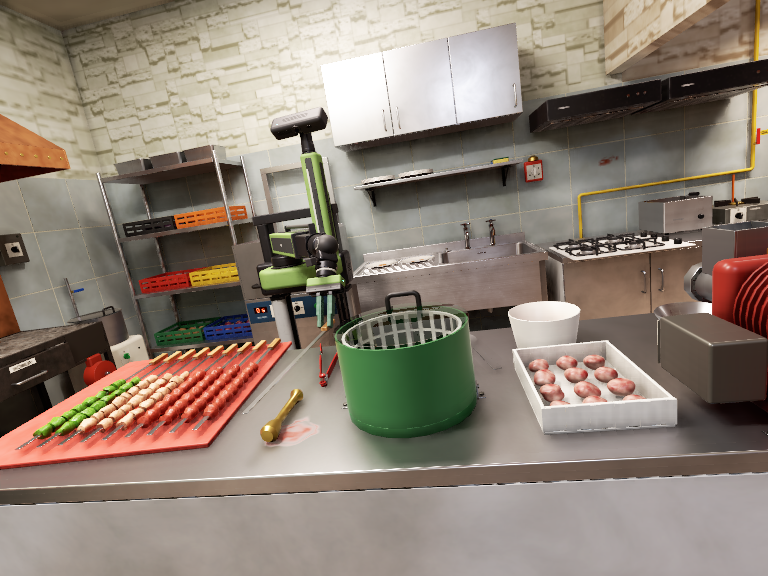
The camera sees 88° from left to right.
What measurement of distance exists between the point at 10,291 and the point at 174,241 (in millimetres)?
1082

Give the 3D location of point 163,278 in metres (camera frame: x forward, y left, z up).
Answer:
(2.938, 1.619, 0.070)

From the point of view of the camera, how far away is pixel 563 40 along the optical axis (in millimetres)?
2607

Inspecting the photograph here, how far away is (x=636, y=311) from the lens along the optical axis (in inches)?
90.33

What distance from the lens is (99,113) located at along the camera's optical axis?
3.12 metres

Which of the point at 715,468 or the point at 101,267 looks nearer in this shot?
the point at 715,468

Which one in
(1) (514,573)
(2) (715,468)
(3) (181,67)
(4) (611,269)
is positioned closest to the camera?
(2) (715,468)

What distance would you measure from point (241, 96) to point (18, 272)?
1.86 metres

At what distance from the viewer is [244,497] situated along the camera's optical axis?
2.254 ft

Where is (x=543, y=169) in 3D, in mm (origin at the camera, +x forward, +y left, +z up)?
(2789, -1112, 826)

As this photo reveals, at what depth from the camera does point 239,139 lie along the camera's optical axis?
9.914ft

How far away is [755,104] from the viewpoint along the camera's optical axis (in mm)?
2520

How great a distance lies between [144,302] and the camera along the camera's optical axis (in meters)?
3.43

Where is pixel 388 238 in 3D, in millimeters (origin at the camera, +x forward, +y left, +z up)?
(3037, -34, 376)

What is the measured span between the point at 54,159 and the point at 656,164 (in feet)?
11.88

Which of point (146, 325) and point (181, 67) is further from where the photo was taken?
point (146, 325)

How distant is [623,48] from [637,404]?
254.5 centimetres

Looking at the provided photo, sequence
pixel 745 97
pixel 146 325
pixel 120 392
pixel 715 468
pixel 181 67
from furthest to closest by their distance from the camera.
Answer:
pixel 146 325 → pixel 181 67 → pixel 745 97 → pixel 120 392 → pixel 715 468

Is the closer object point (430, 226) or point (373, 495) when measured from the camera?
point (373, 495)

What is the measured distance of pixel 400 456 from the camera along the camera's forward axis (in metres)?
0.67

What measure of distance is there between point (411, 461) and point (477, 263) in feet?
6.07

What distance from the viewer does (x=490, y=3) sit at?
8.572ft

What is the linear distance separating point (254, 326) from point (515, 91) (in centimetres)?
218.2
